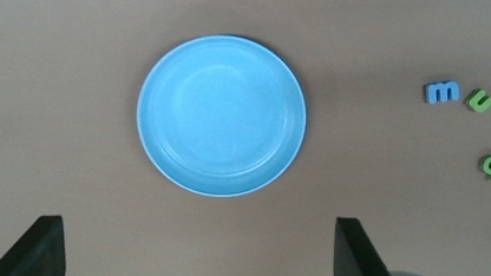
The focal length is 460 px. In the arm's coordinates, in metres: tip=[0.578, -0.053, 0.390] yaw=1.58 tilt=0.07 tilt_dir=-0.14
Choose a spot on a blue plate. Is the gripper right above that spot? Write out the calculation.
Blue plate: pixel (221, 117)
Spot straight below the gripper: (223, 70)
Gap right in the picture ≈ -0.004 m
Gap up in the picture ≈ -0.058 m
Picture right, in the arm's axes = (cos(yaw), sin(yaw)) = (cos(1.58), sin(1.58)) = (-0.009, 1.000)
Picture up, in the arm's axes = (-sin(yaw), cos(yaw)) = (-1.000, -0.009)
Move = gap right × picture right + gap up × picture up = -0.004 × (-0.009, 1.000) + (-0.058) × (-1.000, -0.009) = (0.058, -0.003) m
Target = tip + move = (0.578, -0.053) + (0.058, -0.003) = (0.636, -0.056) m
Distance to move = √(0.058² + (-0.003)²) = 0.058 m
Lined up (within 0.02 m)? 0.058 ≥ 0.02, so no
